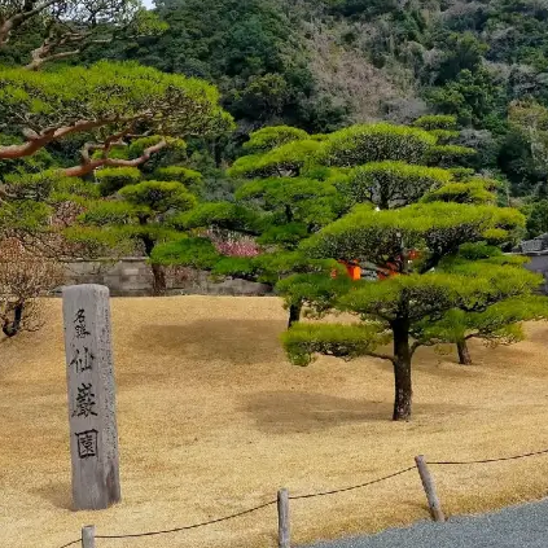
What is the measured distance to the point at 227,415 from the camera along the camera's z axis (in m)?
13.0

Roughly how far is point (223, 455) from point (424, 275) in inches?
153

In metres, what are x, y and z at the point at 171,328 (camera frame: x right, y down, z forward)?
(-2.48, 1.32, 18.29)

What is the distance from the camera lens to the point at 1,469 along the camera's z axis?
9448 mm

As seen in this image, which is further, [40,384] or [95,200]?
[40,384]

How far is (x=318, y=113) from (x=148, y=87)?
37.5m

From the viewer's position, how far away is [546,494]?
7.35 m

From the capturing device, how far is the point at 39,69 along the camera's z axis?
11385mm

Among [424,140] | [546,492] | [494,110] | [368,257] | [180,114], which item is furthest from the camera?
[494,110]

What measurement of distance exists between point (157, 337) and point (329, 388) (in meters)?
4.80

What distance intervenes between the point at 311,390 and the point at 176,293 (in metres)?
10.4

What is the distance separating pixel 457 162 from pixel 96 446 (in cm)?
4259

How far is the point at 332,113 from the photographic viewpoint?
150 feet

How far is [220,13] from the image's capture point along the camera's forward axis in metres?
50.4

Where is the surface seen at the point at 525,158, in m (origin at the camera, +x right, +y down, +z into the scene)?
(14.76, -6.75, 45.79)

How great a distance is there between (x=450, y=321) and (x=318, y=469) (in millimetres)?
3759

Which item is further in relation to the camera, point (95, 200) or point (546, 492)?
point (95, 200)

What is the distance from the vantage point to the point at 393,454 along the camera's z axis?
9.35 m

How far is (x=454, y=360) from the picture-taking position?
1771cm

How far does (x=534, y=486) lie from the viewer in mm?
7450

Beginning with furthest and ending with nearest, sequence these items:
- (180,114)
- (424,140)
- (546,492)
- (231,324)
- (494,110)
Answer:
(494,110) > (231,324) > (424,140) > (180,114) > (546,492)

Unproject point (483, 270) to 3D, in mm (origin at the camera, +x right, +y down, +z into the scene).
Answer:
(3202, -53, 11786)

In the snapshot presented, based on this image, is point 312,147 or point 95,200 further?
point 312,147
